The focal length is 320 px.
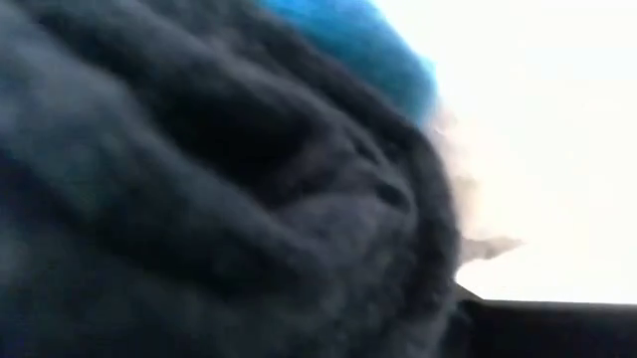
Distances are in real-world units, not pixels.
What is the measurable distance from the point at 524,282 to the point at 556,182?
41 millimetres

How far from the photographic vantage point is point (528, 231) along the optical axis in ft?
0.387

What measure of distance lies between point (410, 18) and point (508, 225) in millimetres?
86

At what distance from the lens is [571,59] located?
0.098 meters

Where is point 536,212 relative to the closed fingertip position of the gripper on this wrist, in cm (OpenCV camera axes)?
(6.8, -0.7, 0.6)

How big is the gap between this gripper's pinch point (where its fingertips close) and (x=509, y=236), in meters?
0.062

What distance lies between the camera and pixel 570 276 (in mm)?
114

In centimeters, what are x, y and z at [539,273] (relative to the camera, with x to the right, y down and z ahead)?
(8.2, 3.5, 11.9)

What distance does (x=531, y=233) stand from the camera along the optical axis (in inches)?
4.62

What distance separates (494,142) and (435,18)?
0.049 meters

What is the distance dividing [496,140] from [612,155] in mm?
33

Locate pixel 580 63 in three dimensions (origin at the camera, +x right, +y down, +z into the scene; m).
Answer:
(0.080, -0.036, 0.098)

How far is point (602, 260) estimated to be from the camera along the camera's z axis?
10.9cm

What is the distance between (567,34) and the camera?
0.320 feet

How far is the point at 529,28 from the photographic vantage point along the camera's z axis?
0.334 feet

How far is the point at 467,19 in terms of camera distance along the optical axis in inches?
4.31

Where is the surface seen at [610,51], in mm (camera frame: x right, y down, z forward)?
(85, -38, 94)

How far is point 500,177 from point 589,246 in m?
0.037

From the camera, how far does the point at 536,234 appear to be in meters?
0.117

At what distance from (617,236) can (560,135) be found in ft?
0.125
